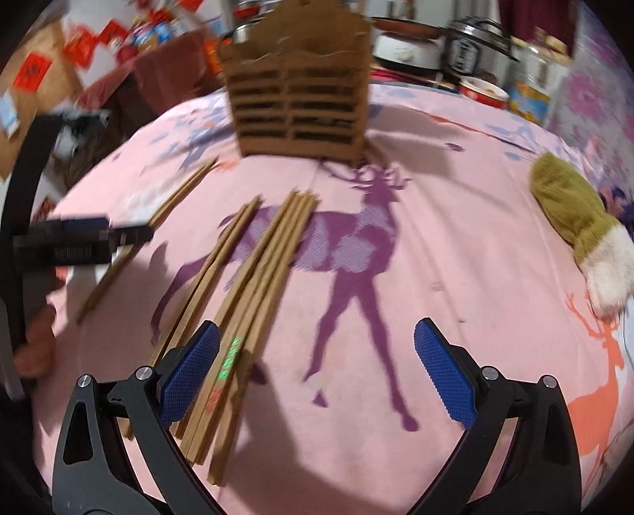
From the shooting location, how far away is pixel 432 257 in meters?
0.155

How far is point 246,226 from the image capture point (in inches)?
7.34

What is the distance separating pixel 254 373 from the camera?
0.119 metres

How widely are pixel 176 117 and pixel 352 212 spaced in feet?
1.700

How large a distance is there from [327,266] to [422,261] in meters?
0.065

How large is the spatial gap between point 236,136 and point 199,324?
0.685 ft

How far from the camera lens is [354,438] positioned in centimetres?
9.5

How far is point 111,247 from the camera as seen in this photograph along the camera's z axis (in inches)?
4.63

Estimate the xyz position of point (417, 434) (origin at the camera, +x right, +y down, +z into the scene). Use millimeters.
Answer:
(51, 93, 91)

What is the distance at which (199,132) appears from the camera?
0.327 metres

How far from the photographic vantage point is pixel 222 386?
0.110m

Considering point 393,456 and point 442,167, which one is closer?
point 393,456

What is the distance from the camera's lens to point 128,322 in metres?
0.136

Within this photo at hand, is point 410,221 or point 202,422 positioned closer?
point 202,422

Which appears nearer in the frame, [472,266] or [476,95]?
[472,266]

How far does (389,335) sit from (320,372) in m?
0.043

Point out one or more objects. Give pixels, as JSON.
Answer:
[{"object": "fuzzy olive mitten", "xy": [574, 214]}]

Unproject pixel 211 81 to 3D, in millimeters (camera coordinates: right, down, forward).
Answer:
(-913, -1482, 1575)
